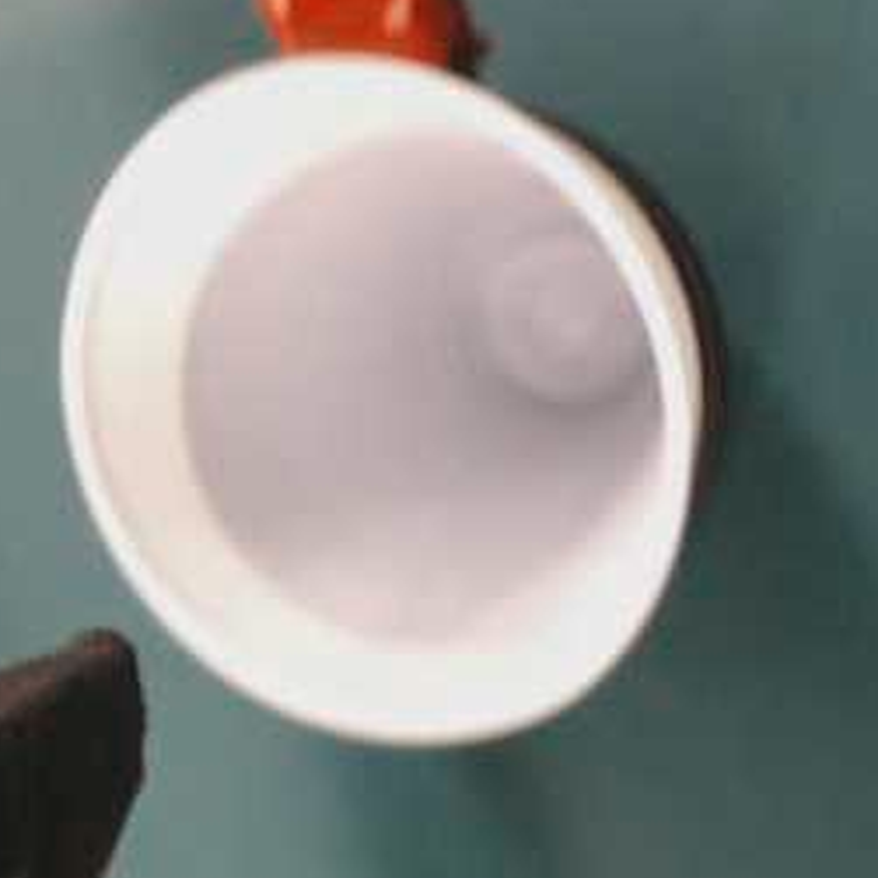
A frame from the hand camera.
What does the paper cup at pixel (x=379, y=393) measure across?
0.077 meters

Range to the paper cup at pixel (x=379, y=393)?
0.302 meters

